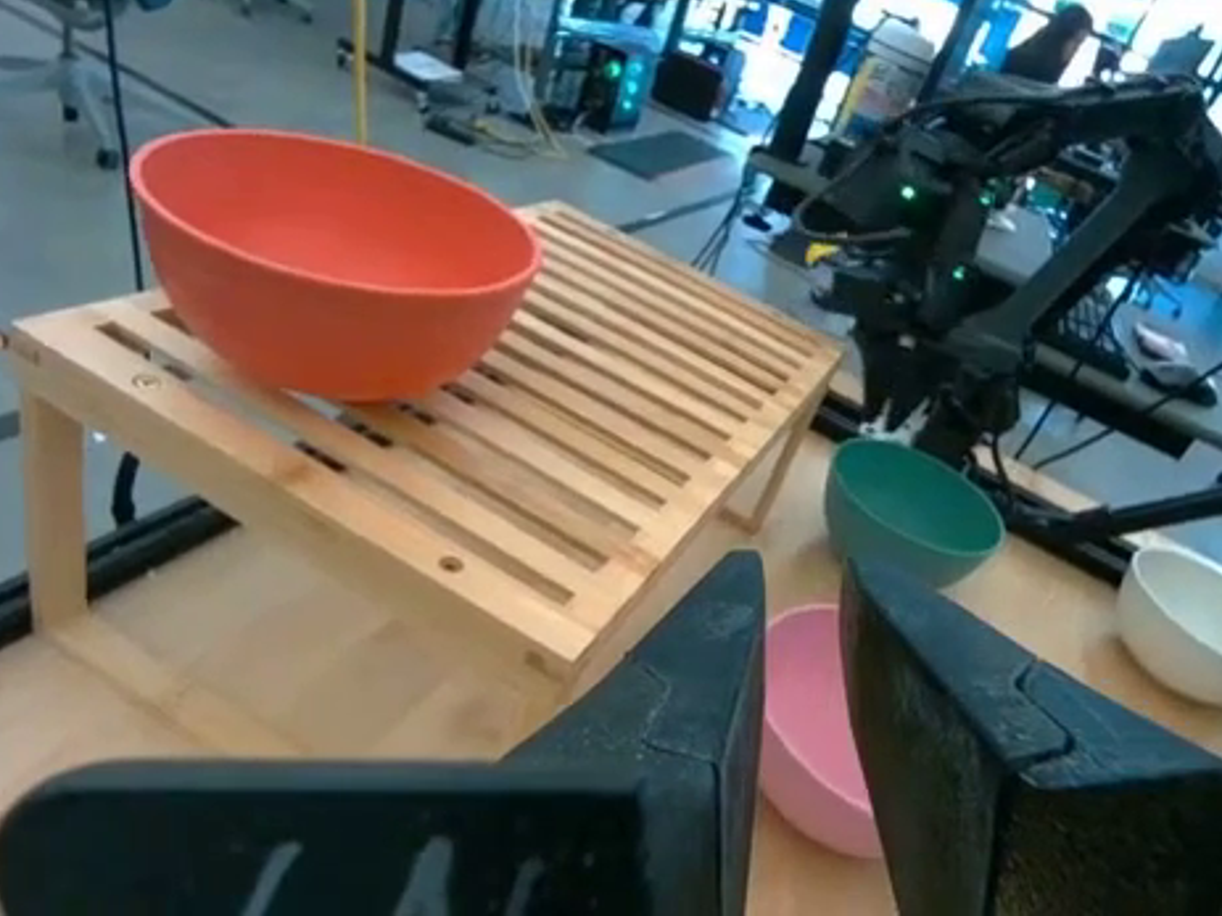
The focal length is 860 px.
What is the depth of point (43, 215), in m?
2.341
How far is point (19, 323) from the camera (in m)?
0.317
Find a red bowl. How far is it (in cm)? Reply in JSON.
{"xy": [399, 257], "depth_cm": 40.3}
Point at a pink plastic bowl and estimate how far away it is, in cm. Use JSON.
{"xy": [801, 669], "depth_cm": 50.4}
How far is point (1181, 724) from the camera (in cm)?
66.8
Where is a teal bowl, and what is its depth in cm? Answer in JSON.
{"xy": [874, 529], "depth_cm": 63.6}
